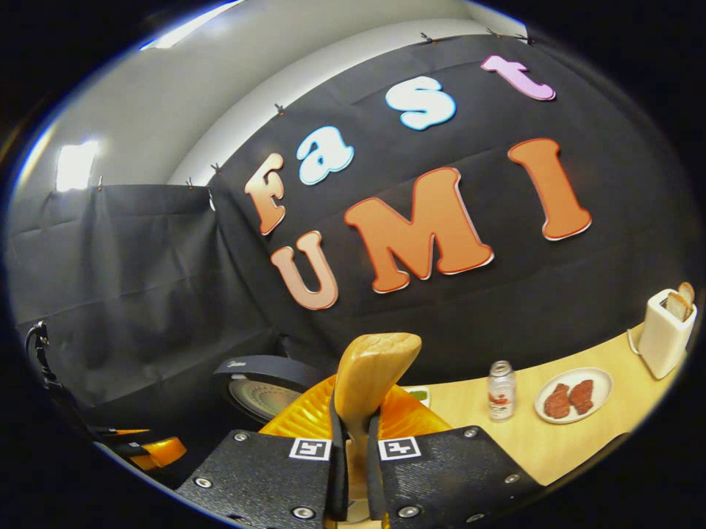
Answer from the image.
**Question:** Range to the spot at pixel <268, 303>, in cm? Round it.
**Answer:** It's about 99 cm away.

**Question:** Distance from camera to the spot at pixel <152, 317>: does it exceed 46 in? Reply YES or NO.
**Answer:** NO

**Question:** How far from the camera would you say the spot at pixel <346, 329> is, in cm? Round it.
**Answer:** Estimated at 80 cm.

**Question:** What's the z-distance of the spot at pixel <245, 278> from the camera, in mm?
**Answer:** That's 1046 mm.

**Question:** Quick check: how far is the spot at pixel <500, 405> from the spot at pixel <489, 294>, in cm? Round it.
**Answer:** ~33 cm

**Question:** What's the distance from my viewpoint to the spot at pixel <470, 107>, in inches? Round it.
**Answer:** That's 18 in.

